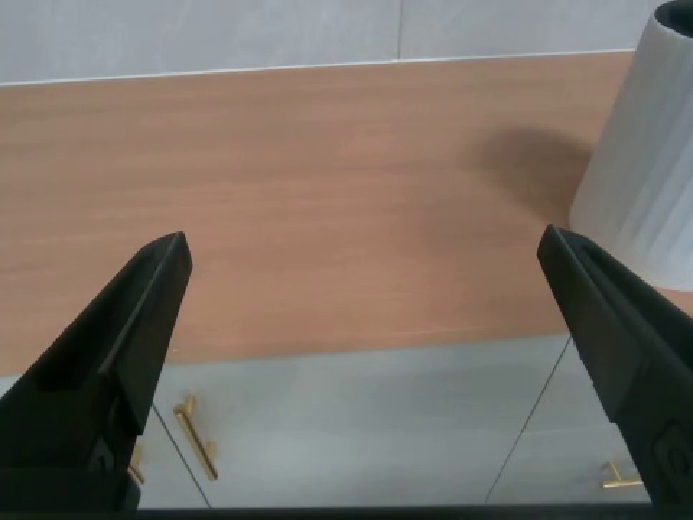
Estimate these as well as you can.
I want to know how far the surface at (149,96) is from the camera. Reply in plain English.
736 mm.
How far does the camera sit from the surface at (97,161)? Reply in plain English.
590 mm from the camera.
what is distance of the surface at (402,493) to the camera
Reply in plain English.
That's 717 mm.
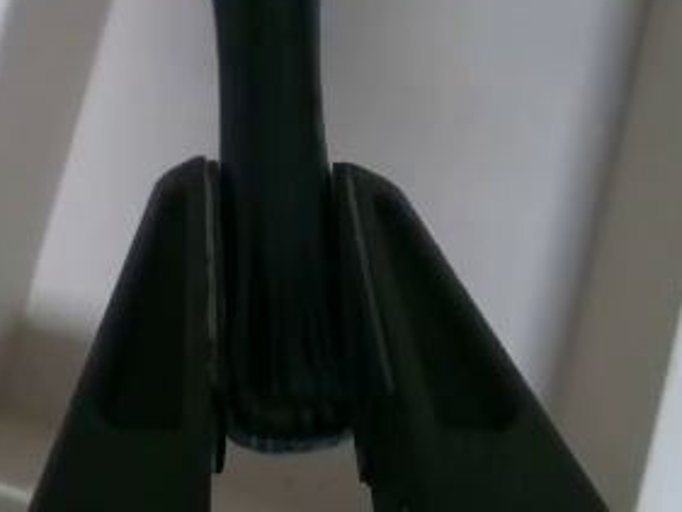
I want to know how far the surface at (464,3) is from the camera. Reply in plain English.
511 mm.
How far does the camera sit from the surface at (615,387)? Reply in plain English.
449 mm from the camera.
what is distance of the surface at (149,78) to the camera
Reply in plain English.
That's 501 mm.
